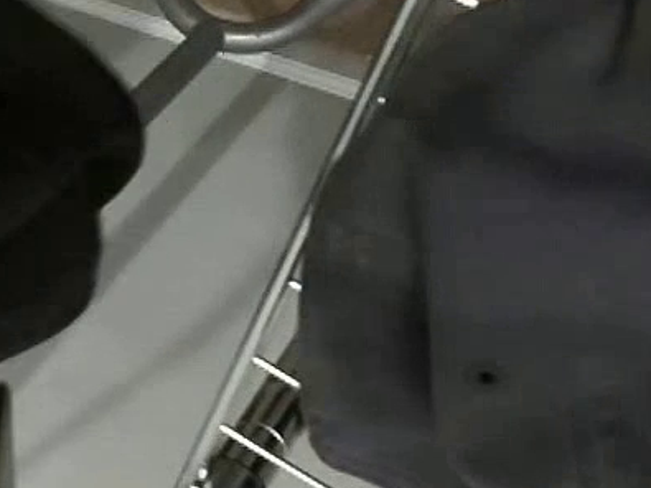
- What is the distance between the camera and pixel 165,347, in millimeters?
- approximately 953 millimeters
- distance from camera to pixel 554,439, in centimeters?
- approximately 25.9 centimeters
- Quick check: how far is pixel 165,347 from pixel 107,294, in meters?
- approximately 0.078 meters
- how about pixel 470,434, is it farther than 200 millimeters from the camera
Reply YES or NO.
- YES
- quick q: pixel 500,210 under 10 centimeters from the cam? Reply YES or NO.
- NO
